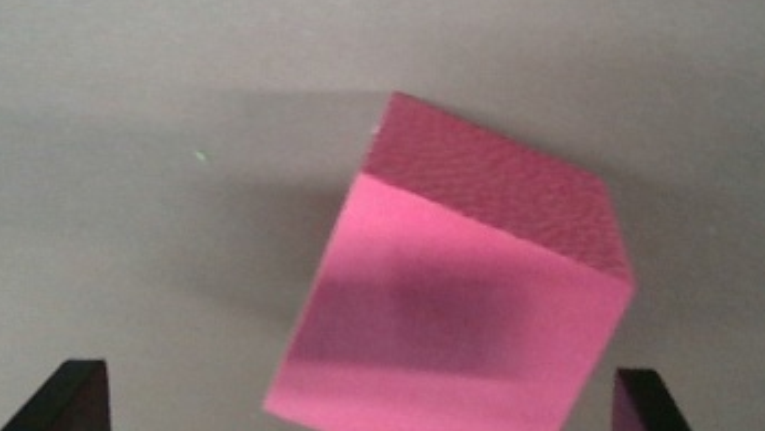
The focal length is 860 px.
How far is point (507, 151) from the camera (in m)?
0.216
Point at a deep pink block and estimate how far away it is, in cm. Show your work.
Pixel: (476, 284)
Edges: (327, 249), (596, 362)
Apparent span = √((596 − 327)² + (362 − 249)²) = 292 px
Actual span ≈ 5.9 cm
Distance = focal length × actual span / apparent span = 860 × 5.9 / 292 = 17.4 cm
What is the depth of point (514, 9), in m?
0.217
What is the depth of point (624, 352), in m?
0.239
